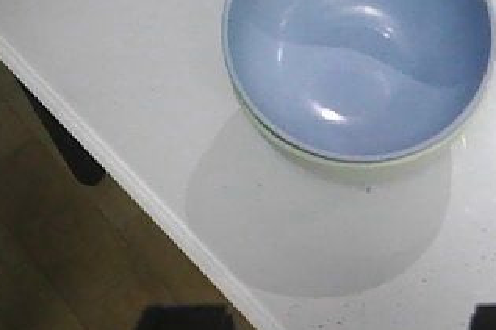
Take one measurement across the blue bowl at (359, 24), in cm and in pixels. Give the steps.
Real size ≈ 13.2 cm
Edges: (222, 35), (492, 35)
Size in pixels = 492 - 222 = 270 px
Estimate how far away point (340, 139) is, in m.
0.421
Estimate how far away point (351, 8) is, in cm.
43.8
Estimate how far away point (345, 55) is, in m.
0.439
